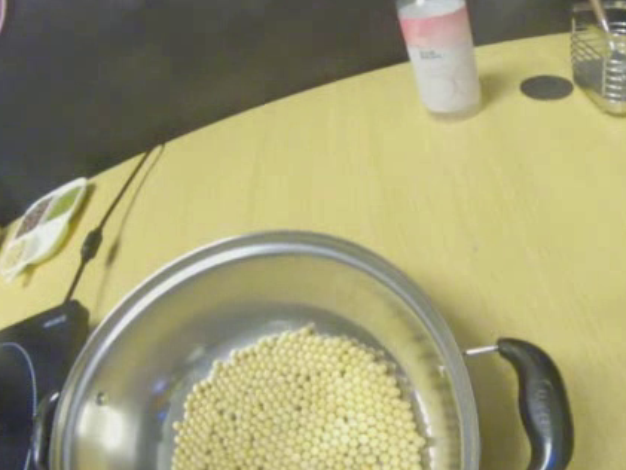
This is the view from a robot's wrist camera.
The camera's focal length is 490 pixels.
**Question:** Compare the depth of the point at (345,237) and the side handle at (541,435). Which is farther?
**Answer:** The point at (345,237), by depth.

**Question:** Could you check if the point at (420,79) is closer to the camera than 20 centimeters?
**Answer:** no

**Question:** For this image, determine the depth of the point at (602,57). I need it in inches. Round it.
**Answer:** Depth: 14 inches.

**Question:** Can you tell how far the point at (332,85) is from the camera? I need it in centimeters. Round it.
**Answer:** The camera is 61 centimeters from the point at (332,85).

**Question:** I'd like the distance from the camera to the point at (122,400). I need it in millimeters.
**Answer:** The camera is 303 millimeters from the point at (122,400).

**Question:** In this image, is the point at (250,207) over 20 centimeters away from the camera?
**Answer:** yes

